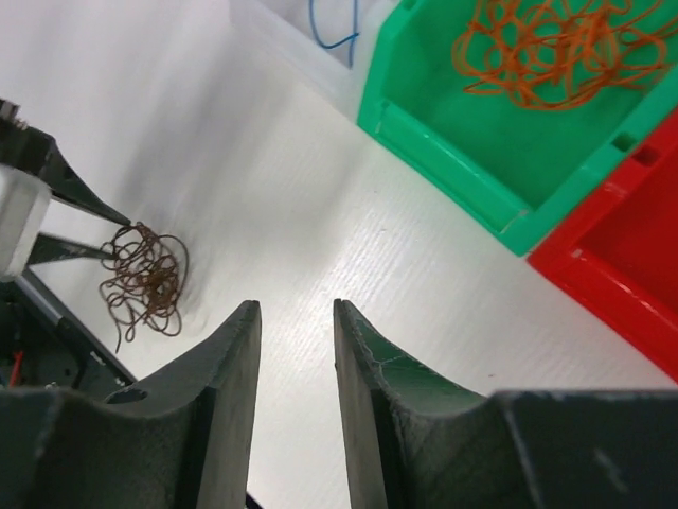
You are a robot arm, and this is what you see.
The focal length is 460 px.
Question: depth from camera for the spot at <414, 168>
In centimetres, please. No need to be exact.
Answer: 26

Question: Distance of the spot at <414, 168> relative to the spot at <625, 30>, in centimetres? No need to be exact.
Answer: 13

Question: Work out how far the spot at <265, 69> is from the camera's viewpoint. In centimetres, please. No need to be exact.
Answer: 33

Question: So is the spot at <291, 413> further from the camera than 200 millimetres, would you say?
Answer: Yes

